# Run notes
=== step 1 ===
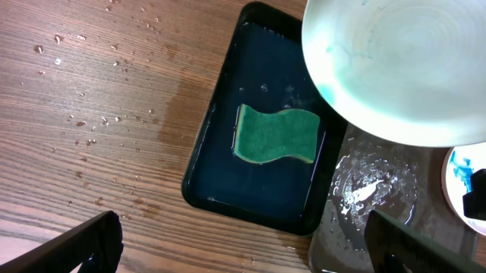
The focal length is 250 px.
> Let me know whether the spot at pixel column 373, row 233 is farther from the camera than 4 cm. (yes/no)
Yes
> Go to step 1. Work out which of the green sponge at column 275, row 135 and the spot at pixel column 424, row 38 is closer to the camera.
The spot at pixel column 424, row 38
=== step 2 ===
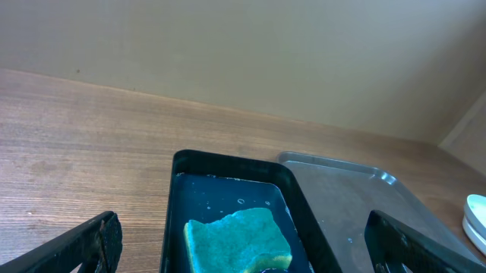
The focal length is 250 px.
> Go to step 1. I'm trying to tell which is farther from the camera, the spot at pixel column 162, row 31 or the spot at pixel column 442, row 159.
The spot at pixel column 442, row 159
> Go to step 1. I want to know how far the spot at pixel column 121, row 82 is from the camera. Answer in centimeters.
31.0 cm
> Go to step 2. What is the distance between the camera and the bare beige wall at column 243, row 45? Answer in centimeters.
56.5 cm
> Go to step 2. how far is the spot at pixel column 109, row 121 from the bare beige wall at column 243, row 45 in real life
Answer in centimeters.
32.6 cm
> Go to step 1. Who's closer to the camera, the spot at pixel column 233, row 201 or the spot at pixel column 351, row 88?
The spot at pixel column 351, row 88
